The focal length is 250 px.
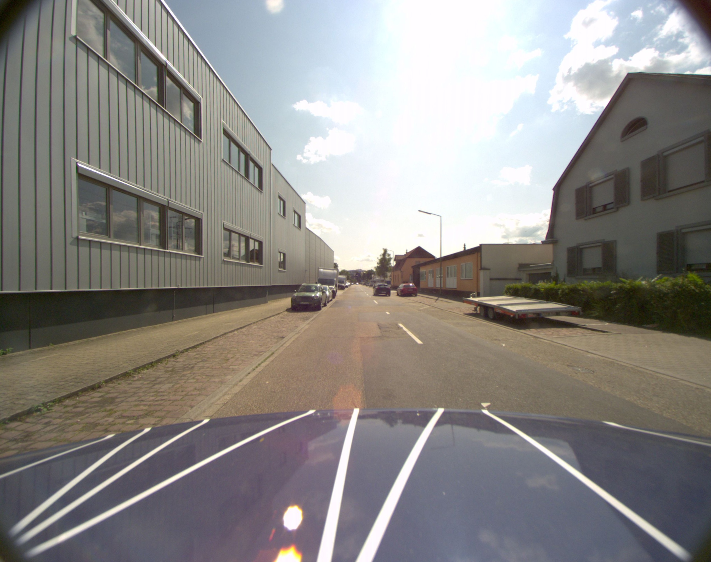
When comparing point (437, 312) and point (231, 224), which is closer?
point (231, 224)

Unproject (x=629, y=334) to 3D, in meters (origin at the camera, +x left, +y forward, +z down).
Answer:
(-8.99, 8.23, 1.65)

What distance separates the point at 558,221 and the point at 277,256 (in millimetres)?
19597

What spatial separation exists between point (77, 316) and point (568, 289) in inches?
809

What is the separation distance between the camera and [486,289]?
17.8 metres

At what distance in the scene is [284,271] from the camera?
22619 millimetres

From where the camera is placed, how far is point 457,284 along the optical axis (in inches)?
899

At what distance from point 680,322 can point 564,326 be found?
253cm

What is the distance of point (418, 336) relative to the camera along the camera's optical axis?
9.07 meters

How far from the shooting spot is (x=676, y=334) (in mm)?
7037

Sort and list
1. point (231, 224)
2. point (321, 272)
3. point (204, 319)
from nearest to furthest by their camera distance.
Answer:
1. point (204, 319)
2. point (231, 224)
3. point (321, 272)

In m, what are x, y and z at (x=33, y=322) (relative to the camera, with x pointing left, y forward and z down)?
(7.00, 5.40, 0.83)

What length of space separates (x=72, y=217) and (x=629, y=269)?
63.9 ft

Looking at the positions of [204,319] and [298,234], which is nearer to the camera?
[204,319]

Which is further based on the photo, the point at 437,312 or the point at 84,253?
the point at 437,312

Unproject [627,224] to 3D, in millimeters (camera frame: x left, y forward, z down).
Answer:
(-12013, 11082, -2611)

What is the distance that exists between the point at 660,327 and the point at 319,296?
13339mm

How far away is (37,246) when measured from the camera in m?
5.34

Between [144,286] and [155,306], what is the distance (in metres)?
0.93

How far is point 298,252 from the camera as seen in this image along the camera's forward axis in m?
26.5

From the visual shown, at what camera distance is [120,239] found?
28.8 ft

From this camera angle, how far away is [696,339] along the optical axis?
21.8ft

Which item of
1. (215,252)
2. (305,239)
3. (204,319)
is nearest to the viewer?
(204,319)
